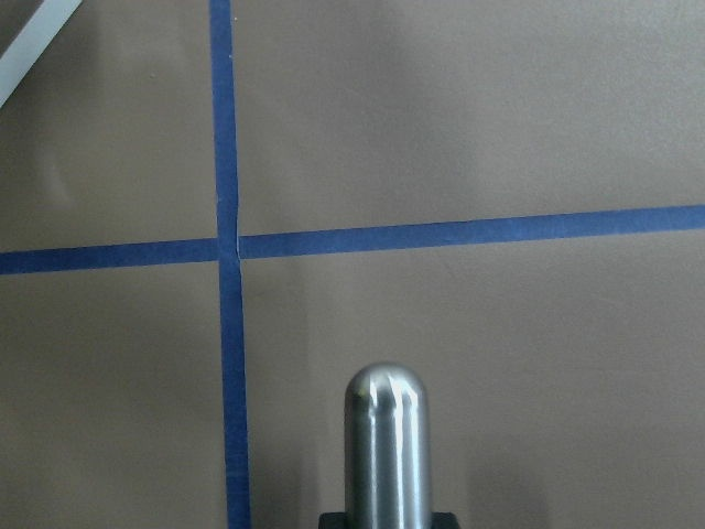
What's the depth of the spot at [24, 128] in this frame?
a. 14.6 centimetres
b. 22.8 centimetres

b.

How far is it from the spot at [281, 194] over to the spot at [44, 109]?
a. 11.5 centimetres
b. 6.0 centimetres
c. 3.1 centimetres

a.

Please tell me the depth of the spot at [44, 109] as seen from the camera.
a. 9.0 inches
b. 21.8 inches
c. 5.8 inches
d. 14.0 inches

a.

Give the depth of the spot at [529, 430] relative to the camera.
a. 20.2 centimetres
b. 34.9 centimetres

a.

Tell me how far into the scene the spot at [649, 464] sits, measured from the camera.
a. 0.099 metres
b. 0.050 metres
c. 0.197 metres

c.

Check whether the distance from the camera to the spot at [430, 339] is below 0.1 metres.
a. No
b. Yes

a.

